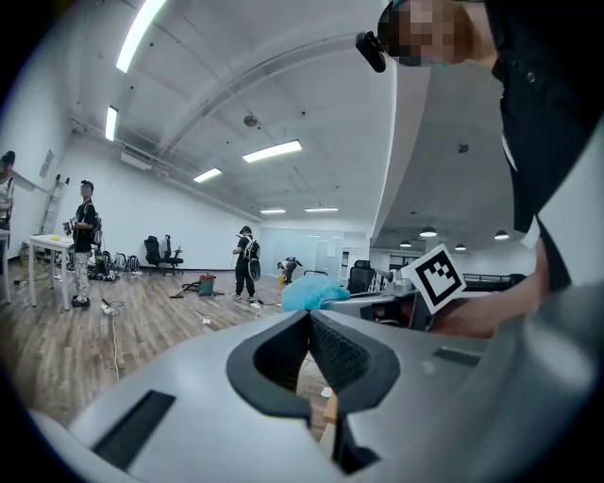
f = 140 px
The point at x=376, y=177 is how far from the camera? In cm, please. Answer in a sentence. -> The depth of the point at x=376, y=177 is 380.1 centimeters.
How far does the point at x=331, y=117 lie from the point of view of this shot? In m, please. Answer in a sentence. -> Measured from the camera, the point at x=331, y=117 is 2.193 meters away.
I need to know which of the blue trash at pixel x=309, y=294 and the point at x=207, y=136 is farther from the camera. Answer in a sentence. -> Of the pair the blue trash at pixel x=309, y=294 and the point at x=207, y=136, the one farther out is the point at x=207, y=136.
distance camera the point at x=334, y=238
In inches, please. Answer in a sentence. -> In camera coordinates, the point at x=334, y=238 has a depth of 234.1 inches.
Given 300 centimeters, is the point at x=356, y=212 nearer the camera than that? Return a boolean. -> False
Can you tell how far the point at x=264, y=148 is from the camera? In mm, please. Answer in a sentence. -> Measured from the camera, the point at x=264, y=148 is 2209 millimeters away.
